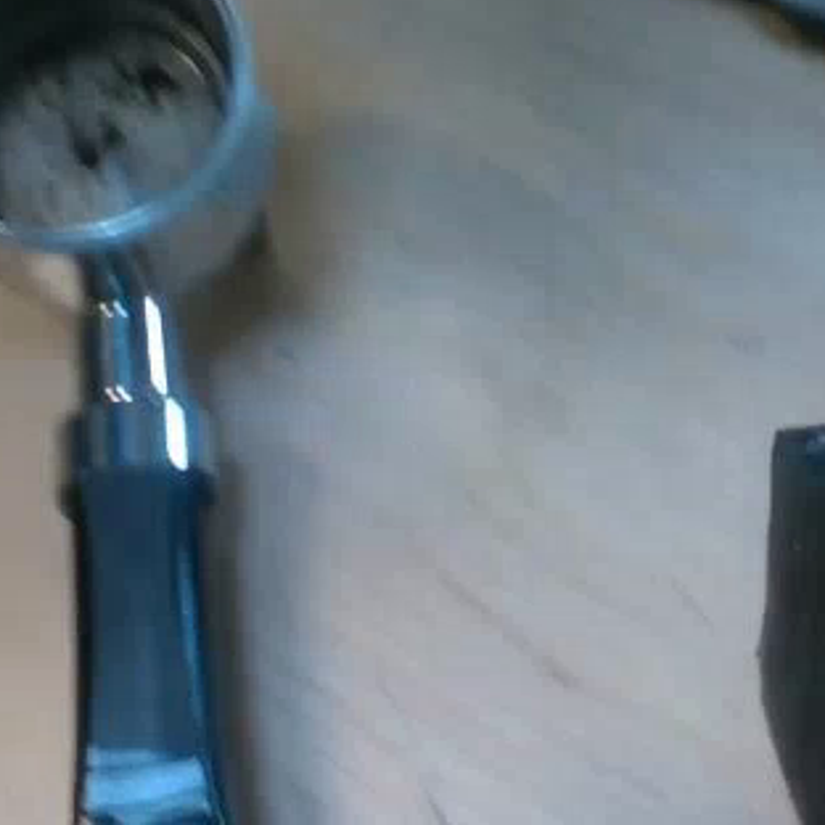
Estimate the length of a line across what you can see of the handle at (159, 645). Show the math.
Physical size ≈ 1.9 cm
Edge pixels: (81, 647), (205, 644)
Apparent size = √((205 - 81)² + (647 - 644)²) = 124 px
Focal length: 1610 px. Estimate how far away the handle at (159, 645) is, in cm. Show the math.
Distance from the camera = focal length × physical size / apparent size = 1610 × 1.9 / 124 = 24.7 cm
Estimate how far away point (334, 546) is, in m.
0.28
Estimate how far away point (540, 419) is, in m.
0.29
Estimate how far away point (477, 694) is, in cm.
26.8
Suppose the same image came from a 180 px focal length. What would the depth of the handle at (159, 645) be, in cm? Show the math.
Distance from the camera = focal length × physical size / apparent size = 180 × 1.9 / 124 = 2.8 cm
